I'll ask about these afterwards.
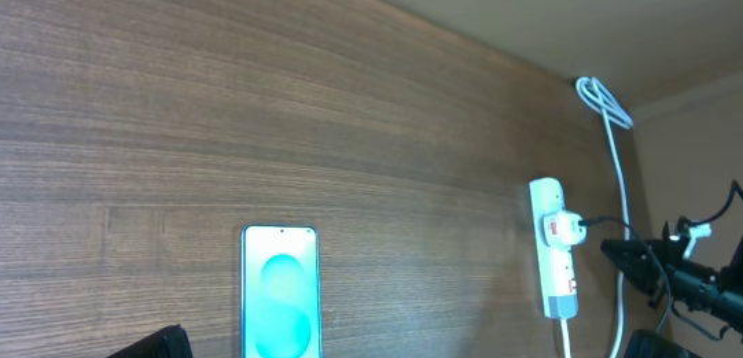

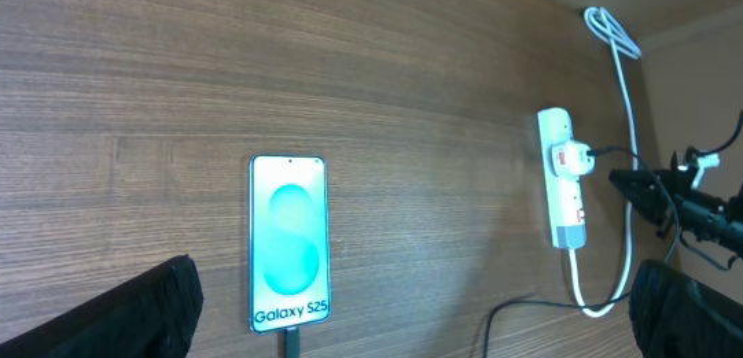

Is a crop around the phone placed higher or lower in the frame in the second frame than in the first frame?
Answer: higher
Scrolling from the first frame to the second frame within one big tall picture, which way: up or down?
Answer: down
